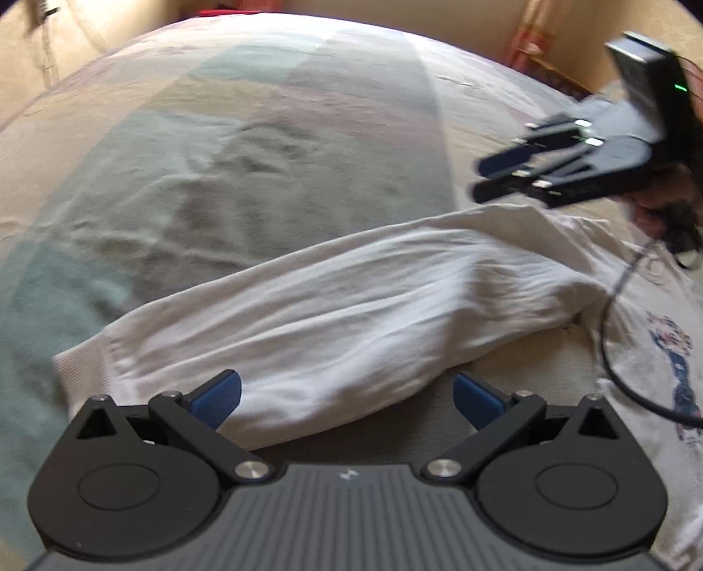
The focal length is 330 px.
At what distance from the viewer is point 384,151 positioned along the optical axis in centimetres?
32.7

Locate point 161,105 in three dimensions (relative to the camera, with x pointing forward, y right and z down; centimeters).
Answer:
(33.5, -25.2, -25.7)

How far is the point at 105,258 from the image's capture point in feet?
0.653

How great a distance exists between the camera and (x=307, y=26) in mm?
755

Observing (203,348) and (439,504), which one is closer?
(439,504)

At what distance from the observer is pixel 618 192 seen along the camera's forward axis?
0.439 ft

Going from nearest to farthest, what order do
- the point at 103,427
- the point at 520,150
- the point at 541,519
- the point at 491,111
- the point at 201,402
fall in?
the point at 541,519 < the point at 103,427 < the point at 201,402 < the point at 520,150 < the point at 491,111

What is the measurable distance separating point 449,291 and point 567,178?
0.361 ft

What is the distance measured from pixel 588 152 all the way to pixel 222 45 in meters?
0.725

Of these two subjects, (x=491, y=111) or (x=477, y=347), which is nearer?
(x=477, y=347)

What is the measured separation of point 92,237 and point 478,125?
521mm

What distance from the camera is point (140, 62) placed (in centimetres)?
45.2

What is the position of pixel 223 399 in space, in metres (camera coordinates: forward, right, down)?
(0.118, -0.049, 0.041)

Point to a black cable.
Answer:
(604,344)

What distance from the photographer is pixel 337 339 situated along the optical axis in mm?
192

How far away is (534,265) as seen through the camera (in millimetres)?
259

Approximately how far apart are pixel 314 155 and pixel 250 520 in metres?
0.312

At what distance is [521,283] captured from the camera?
0.237 metres
